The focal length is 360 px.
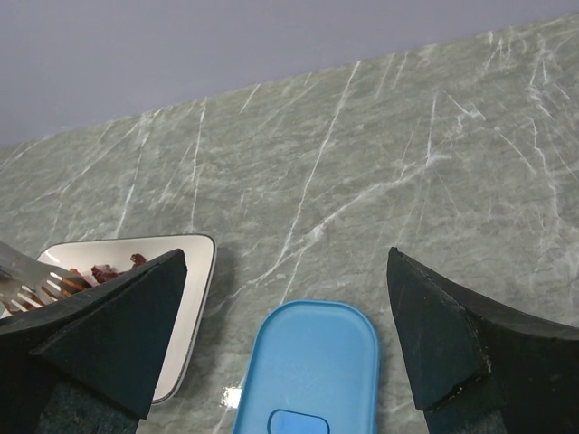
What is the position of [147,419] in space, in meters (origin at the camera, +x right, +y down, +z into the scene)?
(-0.126, 0.173, 0.298)

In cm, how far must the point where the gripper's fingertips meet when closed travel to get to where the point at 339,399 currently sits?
15.6

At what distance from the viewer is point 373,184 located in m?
0.36

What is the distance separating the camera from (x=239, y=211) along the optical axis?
0.40 meters

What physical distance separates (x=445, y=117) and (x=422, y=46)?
0.14 m

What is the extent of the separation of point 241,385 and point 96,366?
22.8cm

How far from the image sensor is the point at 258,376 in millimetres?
282

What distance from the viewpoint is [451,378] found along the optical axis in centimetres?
8.5

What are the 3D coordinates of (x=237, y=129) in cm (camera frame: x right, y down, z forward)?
(-8.1, -11.7, 48.4)

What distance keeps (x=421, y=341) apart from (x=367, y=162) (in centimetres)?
28.9

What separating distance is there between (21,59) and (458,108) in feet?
2.10

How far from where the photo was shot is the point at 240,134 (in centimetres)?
47.7

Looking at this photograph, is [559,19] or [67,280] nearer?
[67,280]

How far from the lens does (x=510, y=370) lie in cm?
6.2

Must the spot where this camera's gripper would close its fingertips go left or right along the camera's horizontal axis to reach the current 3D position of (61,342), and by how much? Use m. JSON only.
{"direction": "left", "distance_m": 0.043}

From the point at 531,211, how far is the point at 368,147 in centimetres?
16.7

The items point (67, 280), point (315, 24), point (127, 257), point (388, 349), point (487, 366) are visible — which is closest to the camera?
point (487, 366)

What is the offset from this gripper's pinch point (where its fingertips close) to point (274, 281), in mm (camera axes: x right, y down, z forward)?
(-16, 44, 184)

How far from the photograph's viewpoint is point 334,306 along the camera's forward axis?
0.954 ft

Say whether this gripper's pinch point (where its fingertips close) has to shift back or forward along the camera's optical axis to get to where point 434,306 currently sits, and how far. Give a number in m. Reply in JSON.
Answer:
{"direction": "back", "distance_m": 0.053}

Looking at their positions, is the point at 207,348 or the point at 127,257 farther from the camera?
the point at 127,257

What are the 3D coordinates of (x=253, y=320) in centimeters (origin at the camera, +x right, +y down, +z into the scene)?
(-3.9, 9.4, 31.8)

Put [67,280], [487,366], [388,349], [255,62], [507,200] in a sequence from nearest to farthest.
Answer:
[487,366], [388,349], [507,200], [67,280], [255,62]

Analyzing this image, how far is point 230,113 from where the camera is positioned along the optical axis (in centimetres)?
51.3

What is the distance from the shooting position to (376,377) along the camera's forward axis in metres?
0.25

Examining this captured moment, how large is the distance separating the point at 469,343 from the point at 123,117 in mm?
664
